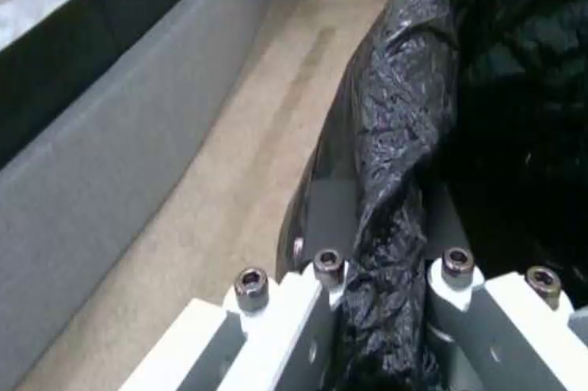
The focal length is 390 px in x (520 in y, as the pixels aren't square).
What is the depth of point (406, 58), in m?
0.121
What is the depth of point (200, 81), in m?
0.757
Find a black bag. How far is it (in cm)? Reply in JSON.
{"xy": [532, 73], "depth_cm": 17.1}
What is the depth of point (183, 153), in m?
0.705
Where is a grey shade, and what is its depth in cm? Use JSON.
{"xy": [40, 235], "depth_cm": 47.9}
